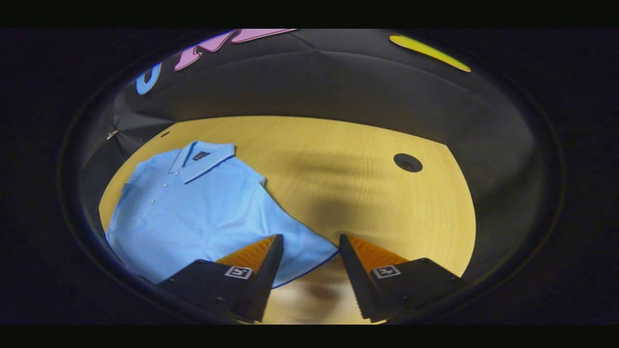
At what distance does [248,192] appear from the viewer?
20.1 centimetres

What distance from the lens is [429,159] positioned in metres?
0.271

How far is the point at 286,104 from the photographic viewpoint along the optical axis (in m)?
0.354

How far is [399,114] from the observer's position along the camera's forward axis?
0.969 ft

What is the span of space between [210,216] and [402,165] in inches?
13.10

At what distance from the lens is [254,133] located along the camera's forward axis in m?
0.333

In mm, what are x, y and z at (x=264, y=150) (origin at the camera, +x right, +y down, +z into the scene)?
(-88, -61, 284)

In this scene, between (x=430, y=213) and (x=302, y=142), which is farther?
(x=302, y=142)

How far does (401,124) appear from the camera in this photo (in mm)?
322

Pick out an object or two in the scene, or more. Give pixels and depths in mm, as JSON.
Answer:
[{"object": "wooden table", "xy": [367, 193], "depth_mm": 210}, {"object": "light blue polo shirt", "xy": [193, 212], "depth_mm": 174}]

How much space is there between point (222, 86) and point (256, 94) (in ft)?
0.376

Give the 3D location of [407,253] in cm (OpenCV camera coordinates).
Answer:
(12.0, 10.7, 14.1)

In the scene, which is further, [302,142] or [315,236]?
[302,142]

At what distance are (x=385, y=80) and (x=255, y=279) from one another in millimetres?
378

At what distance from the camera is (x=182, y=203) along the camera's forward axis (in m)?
0.186

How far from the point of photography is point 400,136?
0.330 meters

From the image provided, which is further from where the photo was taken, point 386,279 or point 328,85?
point 328,85

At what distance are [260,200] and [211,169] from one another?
0.435 feet
